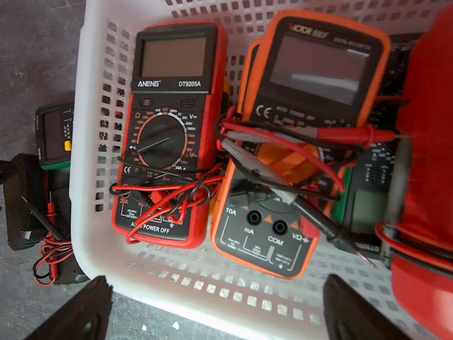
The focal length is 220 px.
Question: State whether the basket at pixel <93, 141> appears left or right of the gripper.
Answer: left

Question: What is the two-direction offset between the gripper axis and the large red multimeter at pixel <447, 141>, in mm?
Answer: 124 millimeters right, 45 millimeters up

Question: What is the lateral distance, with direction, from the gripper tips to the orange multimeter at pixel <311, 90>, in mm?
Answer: 64 millimeters right

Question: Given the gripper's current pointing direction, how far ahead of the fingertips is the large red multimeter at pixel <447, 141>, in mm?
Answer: 48 millimeters

